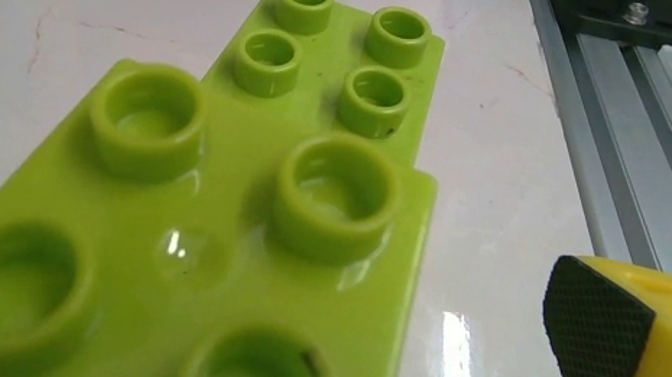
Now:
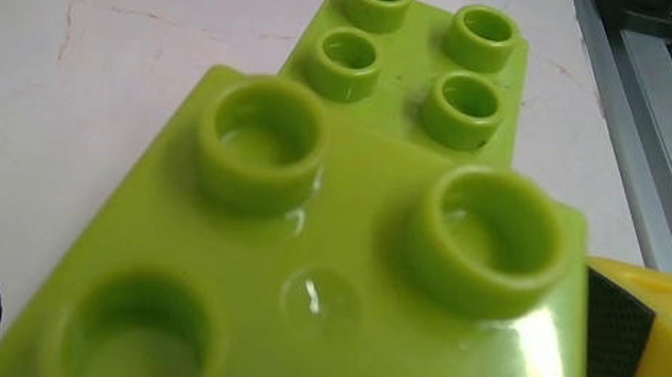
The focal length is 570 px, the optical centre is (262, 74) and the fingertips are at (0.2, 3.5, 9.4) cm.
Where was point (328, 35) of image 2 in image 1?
[251, 36]
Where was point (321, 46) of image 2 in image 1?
[244, 47]
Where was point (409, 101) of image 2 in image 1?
[327, 96]
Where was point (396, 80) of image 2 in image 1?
[317, 76]
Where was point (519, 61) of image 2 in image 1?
[433, 57]
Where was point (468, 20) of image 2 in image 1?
[385, 21]
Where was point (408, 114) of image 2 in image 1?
[326, 108]
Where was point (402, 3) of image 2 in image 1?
[324, 6]
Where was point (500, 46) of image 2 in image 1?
[413, 44]
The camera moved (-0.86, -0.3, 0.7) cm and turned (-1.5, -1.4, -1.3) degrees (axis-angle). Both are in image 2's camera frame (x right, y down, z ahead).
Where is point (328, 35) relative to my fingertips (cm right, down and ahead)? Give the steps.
Match in image 1: (251, 36)
Lens distortion: small
Without the rotation = (251, 36) rotated by (1.5, 1.4, 1.3) degrees = (266, 21)
Shift in x = 266 - 328 = -62 px
Pixels from centre = 266 - 262 = 4 px
Depth = (focal length × move right - pixels from centre × move ahead) / shift = (570 × (-0.86) - 4 × 0.7) / (-62) = (-490.2 - 2.8) / (-62) = -493 / (-62) = 8.0 cm
Right of the camera = (x - centre x) × depth / focal length = (328 - 262) × 8.0 / 570 = 0.9 cm
Down from the camera = (y - centre y) × depth / focal length = (35 - 74) × 8.0 / 570 = -0.5 cm
From the fingertips = (right, down, depth) - fingertips = (0.9, -0.5, 8.0) - (0.2, 3.5, 9.4) = (0.7, -4.0, -1.4) cm
Between the fingers? no
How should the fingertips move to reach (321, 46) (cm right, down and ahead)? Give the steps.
Match in image 1: (244, 47)
Lens distortion: small
Without the rotation = (244, 47) rotated by (1.5, 1.4, 1.3) degrees = (259, 32)
Shift in x = 259 - 321 = -62 px
Pixels from centre = 259 - 262 = -3 px
Depth = (focal length × move right - pixels from centre × move ahead) / shift = (570 × (-0.86) - (-3) × 0.7) / (-62) = (-490.2 - (-2.1)) / (-62) = -488.1 / (-62) = 7.9 cm
Right of the camera = (x - centre x) × depth / focal length = (321 - 262) × 7.9 / 570 = 0.8 cm
Down from the camera = (y - centre y) × depth / focal length = (46 - 74) × 7.9 / 570 = -0.4 cm
From the fingertips = (right, down, depth) - fingertips = (0.8, -0.4, 7.9) - (0.2, 3.5, 9.4) = (0.6, -3.9, -1.5) cm
Between the fingers? no
